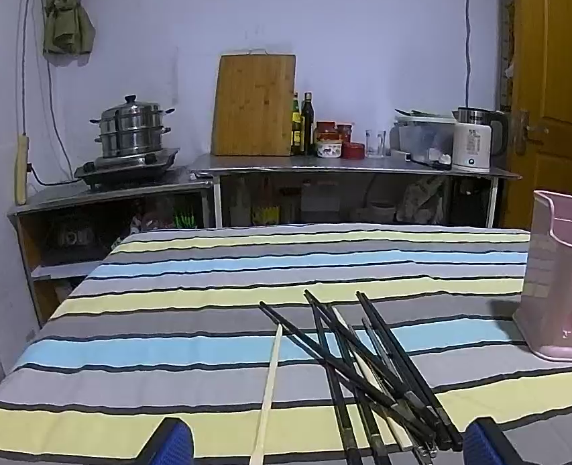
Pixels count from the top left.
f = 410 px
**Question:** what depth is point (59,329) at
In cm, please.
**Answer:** 37.5 cm

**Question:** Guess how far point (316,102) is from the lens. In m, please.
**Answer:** 1.708 m

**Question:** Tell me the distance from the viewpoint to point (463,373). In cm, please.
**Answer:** 29.3 cm

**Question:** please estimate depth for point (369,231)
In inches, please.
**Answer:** 26.4 in

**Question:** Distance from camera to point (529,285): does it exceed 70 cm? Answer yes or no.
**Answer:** no

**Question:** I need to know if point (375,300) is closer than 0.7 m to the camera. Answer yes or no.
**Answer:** yes

